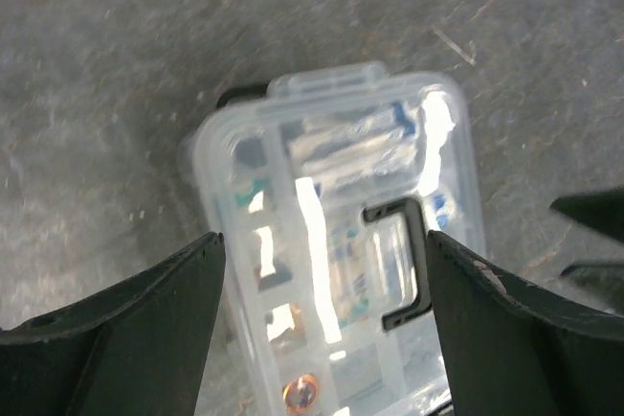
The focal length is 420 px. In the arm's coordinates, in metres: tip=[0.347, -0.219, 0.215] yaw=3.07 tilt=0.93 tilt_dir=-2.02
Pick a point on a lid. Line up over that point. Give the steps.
Lid: pixel (351, 140)
Where the gripper would land: (260, 218)
Gap right in the picture ~ 0.057 m
Gap up in the picture ~ 0.042 m
Picture right, in the arm's axes = (cos(yaw), sin(yaw)) = (cos(3.07), sin(3.07)) = (-0.997, 0.072)
Picture up, in the arm's axes = (-sin(yaw), cos(yaw)) = (-0.072, -0.997)
Move = gap right * picture right + gap up * picture up = 0.057 * (-0.997, 0.072) + 0.042 * (-0.072, -0.997) = (-0.060, -0.038) m
Target = tip + move = (0.347, -0.219) + (-0.060, -0.038) = (0.287, -0.257) m
Distance to move = sqrt((-0.060)**2 + (-0.038)**2) = 0.071 m
Lined up already (within 0.02 m)? 0.071 >= 0.02, so no
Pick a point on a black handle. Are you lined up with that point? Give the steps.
Black handle: pixel (405, 207)
Where the gripper would land: (260, 218)
Gap right in the picture ~ 0.088 m
Gap up in the picture ~ 0.002 m
Picture right, in the arm's axes = (cos(yaw), sin(yaw)) = (cos(3.07), sin(3.07)) = (-0.997, 0.072)
Picture up, in the arm's axes = (-sin(yaw), cos(yaw)) = (-0.072, -0.997)
Move = gap right * picture right + gap up * picture up = 0.088 * (-0.997, 0.072) + 0.002 * (-0.072, -0.997) = (-0.088, 0.004) m
Target = tip + move = (0.347, -0.219) + (-0.088, 0.004) = (0.259, -0.215) m
Distance to move = sqrt((-0.088)**2 + 0.004**2) = 0.088 m
Lined up (within 0.02 m)? 0.088 >= 0.02, so no
